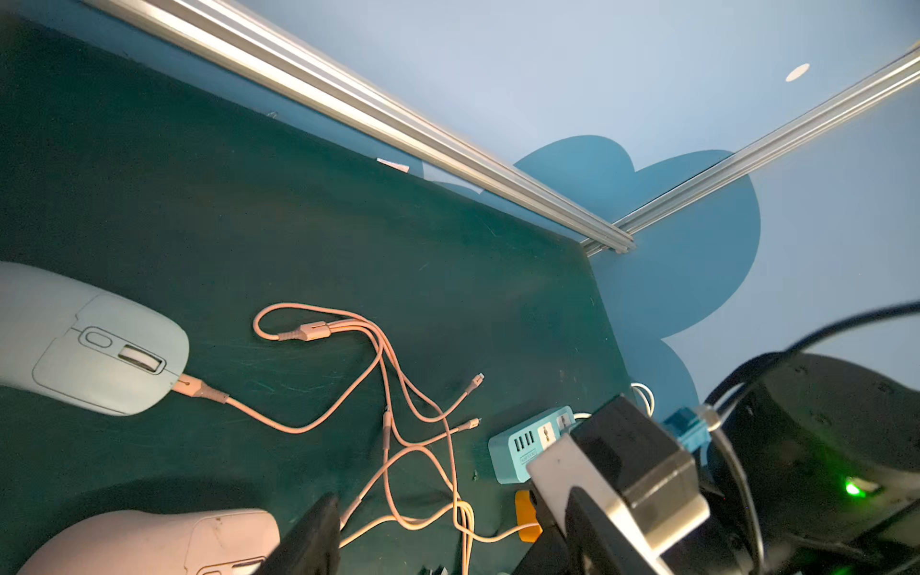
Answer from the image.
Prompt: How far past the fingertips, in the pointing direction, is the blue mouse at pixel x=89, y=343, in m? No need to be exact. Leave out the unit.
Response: 0.08

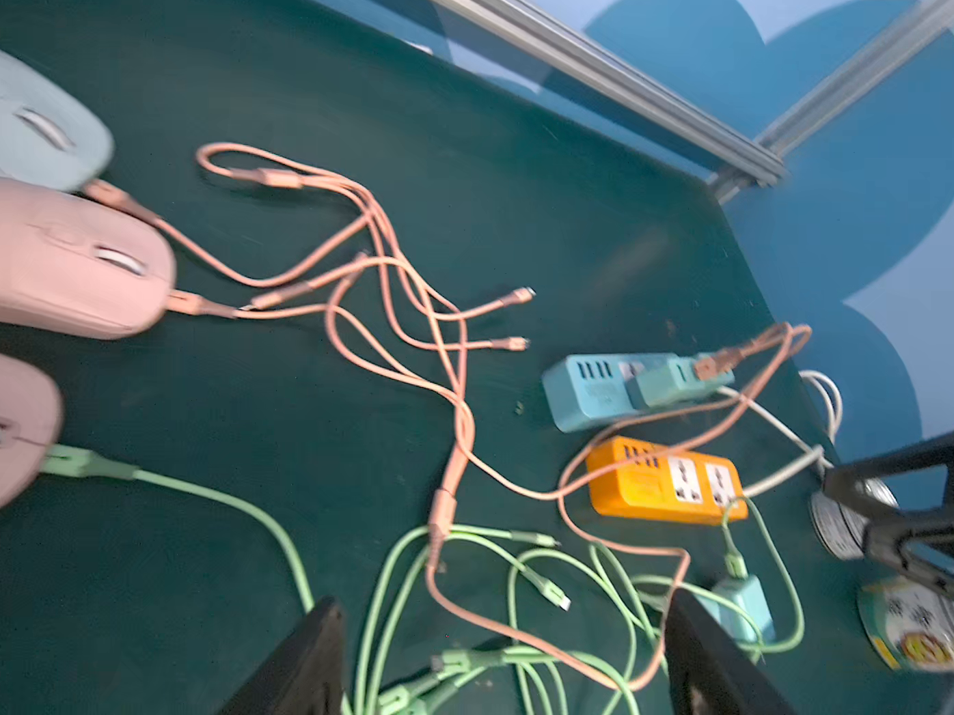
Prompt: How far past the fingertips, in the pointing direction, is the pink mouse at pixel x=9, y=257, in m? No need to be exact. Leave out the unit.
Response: 0.12

